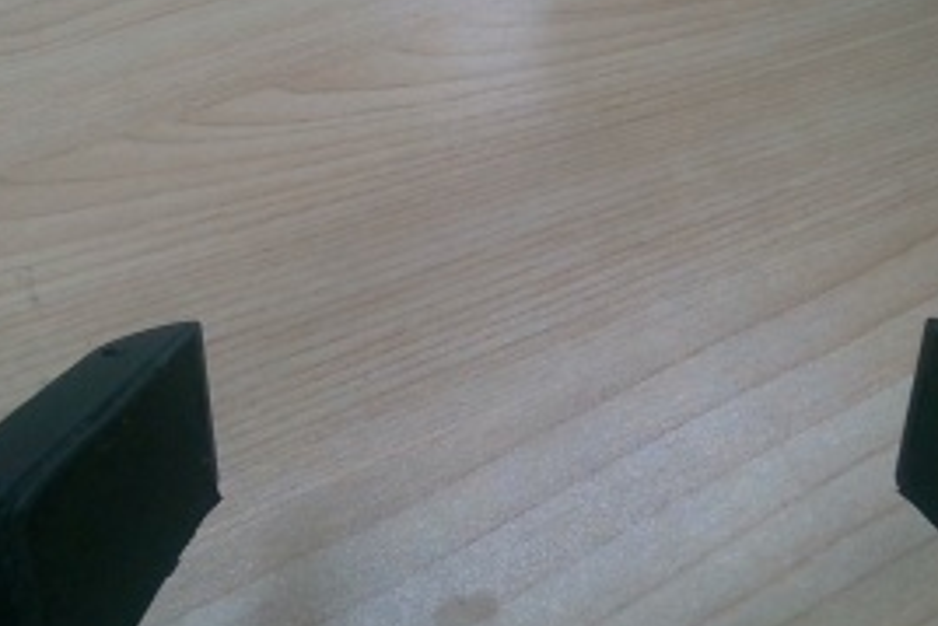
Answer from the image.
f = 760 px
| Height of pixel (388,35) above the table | 0 cm. |
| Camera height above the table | 13 cm. |
